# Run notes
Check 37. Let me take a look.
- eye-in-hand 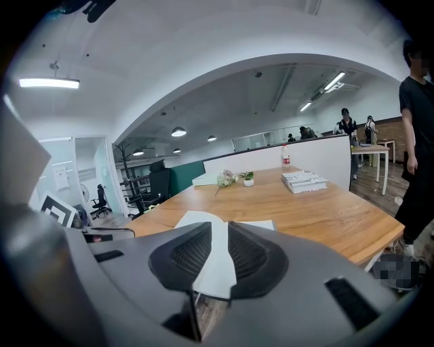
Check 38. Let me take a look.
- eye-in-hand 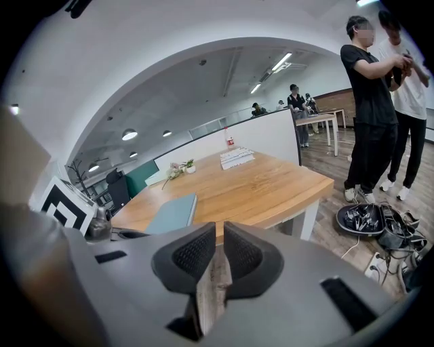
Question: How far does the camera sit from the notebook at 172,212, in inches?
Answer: 11.1

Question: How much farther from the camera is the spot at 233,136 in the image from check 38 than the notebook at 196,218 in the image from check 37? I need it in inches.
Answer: 29.0

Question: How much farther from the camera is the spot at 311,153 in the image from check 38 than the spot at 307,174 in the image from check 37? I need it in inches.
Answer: 57.0

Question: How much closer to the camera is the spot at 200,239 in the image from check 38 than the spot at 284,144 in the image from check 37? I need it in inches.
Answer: 31.7

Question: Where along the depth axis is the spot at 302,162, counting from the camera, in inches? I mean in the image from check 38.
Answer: 67.1

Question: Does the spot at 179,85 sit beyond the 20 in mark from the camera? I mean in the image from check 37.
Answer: Yes.

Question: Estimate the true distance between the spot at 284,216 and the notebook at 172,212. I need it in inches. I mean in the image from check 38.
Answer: 11.5

